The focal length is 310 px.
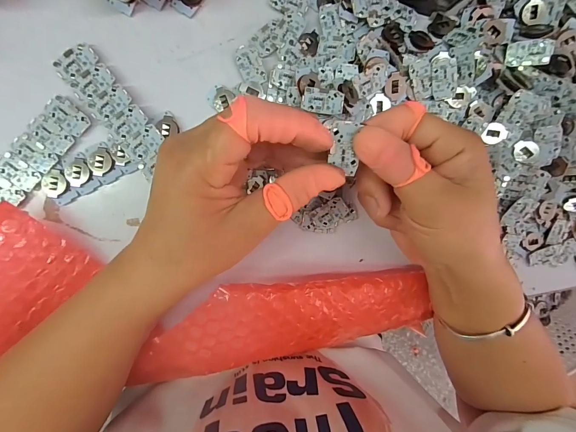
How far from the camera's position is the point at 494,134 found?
0.256 metres

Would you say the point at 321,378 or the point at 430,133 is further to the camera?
the point at 321,378

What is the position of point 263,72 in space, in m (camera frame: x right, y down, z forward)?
(-0.019, -0.111, 0.239)

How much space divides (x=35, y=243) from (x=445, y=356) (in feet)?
1.147

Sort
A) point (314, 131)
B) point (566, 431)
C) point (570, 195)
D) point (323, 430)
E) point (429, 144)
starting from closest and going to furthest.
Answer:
point (314, 131), point (429, 144), point (323, 430), point (566, 431), point (570, 195)

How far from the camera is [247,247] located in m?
0.175

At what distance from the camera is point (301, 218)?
259 mm

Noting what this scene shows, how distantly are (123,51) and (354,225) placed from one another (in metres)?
0.223

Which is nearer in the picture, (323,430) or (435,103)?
(323,430)

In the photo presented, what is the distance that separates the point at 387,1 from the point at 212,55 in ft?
0.461

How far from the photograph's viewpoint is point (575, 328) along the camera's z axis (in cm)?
59.8

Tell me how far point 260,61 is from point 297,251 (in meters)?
0.155

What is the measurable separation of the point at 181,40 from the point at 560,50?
300 mm

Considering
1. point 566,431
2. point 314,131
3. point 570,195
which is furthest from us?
point 570,195

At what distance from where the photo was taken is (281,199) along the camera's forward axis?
0.164 meters

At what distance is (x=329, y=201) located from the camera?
24.9 cm

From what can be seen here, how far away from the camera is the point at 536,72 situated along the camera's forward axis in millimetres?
247

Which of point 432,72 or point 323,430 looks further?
point 432,72

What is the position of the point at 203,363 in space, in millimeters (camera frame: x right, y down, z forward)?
(-56, 98, 205)

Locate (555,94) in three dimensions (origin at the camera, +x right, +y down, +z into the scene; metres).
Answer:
(0.216, -0.099, 0.250)

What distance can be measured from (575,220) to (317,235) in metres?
0.238

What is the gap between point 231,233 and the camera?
162 mm

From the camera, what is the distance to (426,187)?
16.4 centimetres
